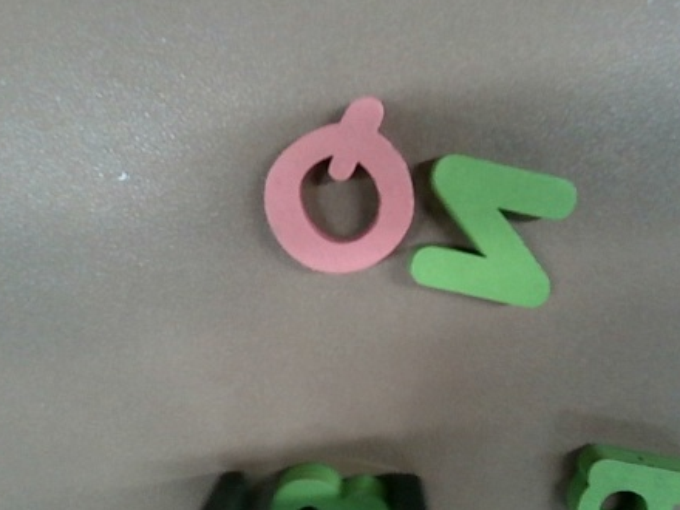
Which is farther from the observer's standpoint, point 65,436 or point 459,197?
point 65,436

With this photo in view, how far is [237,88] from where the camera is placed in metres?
0.138

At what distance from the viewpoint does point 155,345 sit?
0.482 feet

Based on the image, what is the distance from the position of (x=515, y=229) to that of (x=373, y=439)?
0.206 ft

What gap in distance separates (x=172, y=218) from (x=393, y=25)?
66 millimetres

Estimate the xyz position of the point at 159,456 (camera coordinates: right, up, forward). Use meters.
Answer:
(-0.046, -0.052, 0.151)

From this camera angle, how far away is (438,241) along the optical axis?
0.462 feet

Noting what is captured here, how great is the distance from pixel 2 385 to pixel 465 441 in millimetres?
118

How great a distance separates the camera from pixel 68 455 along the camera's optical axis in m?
0.152

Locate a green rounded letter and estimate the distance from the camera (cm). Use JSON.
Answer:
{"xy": [632, 496], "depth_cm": 14.6}

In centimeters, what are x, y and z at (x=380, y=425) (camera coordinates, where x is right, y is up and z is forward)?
(1.0, -4.3, 14.8)

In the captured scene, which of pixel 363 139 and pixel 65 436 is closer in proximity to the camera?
pixel 363 139

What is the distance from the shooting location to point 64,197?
14.3cm

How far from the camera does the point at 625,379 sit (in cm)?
14.5

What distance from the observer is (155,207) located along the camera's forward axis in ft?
0.467

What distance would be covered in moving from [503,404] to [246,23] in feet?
0.353

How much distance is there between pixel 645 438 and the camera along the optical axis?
0.481 ft
